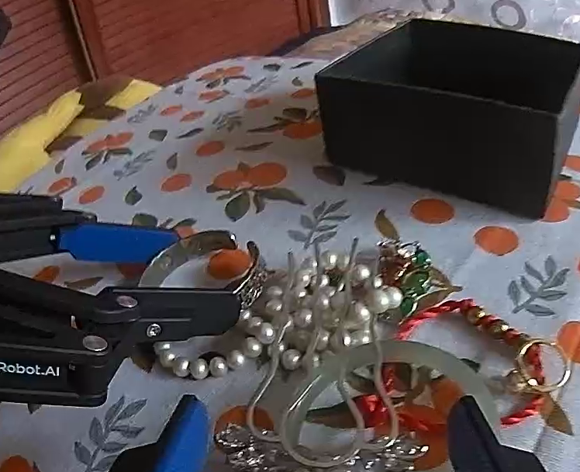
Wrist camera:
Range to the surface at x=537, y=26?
About 172.6 centimetres.
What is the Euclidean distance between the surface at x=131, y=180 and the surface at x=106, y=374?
About 21.3 centimetres.
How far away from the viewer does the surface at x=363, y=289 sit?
About 18.3 centimetres.
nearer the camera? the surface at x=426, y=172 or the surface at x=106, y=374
The surface at x=106, y=374.
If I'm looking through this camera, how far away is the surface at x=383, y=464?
About 12.6 centimetres.
